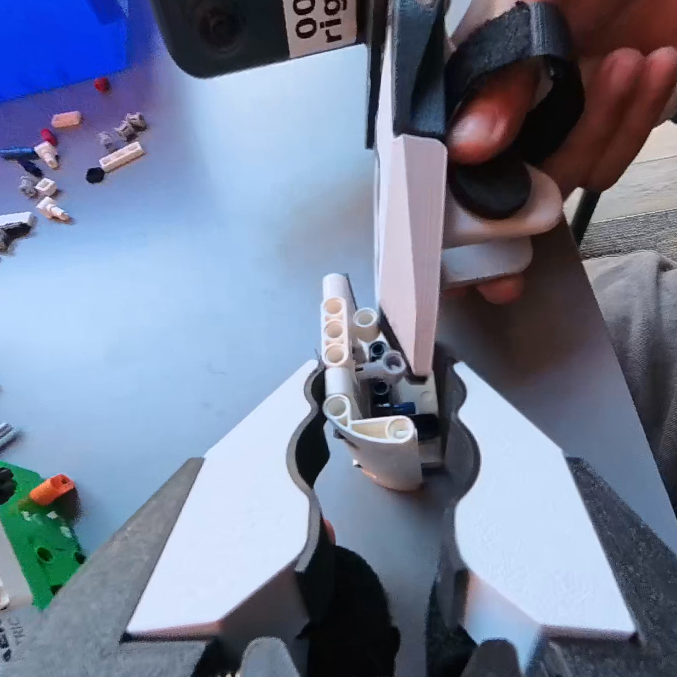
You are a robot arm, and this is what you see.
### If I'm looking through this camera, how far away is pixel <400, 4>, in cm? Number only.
13.1

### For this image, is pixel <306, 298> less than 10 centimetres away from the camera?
no

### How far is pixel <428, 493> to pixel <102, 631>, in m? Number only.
0.113

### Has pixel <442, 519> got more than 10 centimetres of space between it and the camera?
yes

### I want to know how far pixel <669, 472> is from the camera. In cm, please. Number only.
26.9

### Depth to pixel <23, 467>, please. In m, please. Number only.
0.193

